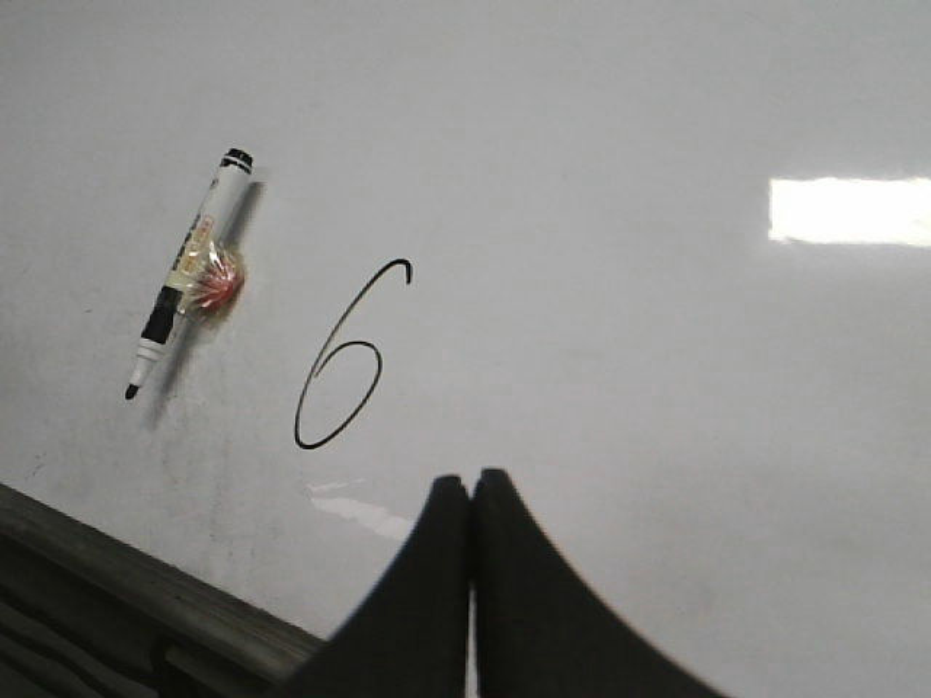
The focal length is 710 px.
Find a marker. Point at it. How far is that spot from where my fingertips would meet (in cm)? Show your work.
Where the fingertips would meet: pixel (475, 527), depth ≈ 11.7 cm
Marker: pixel (221, 204), depth ≈ 37.7 cm
Ahead = object depth − fingertip depth = 37.7 − 11.7 = 26.0 cm
Right of the fingertips ≈ -13.2 cm
Down from the fingertips ≈ -10.0 cm
Distance = √(ahead² + right² + down²) = √(26.0² + (-13.2)² + (-10.0)²) = 30.8 cm
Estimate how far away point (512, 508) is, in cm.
10.1
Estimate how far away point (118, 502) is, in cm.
36.8
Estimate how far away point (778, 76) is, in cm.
27.2
